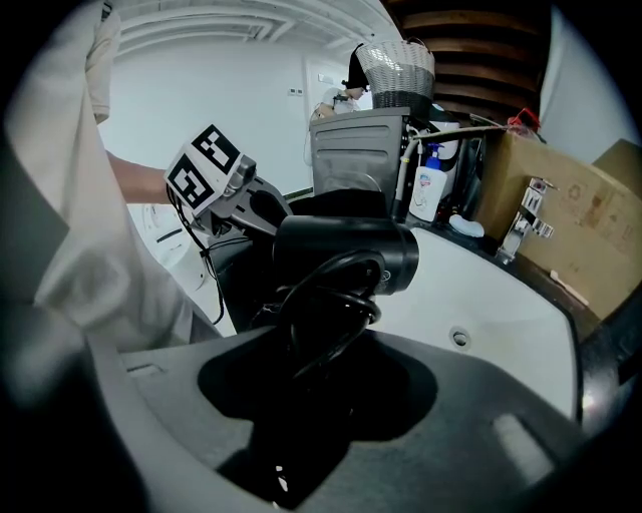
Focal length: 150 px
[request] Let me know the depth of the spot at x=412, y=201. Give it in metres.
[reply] About 0.33 metres from the camera.
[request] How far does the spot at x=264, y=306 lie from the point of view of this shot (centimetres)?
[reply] I'd estimate 16 centimetres.
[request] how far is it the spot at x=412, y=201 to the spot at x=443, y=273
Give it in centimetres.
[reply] About 19 centimetres apart.
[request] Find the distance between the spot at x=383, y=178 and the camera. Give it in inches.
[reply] About 21 inches.
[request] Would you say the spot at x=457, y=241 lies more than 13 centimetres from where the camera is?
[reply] yep
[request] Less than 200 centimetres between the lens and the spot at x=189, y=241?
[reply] yep
